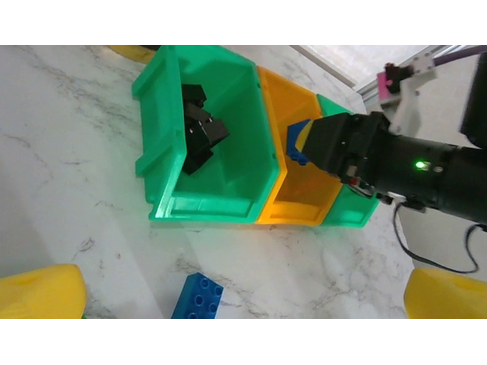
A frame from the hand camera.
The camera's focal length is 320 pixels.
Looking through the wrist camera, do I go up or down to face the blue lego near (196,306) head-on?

down

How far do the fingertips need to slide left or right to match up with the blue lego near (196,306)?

left: 0.042 m

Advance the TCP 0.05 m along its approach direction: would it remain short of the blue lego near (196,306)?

yes

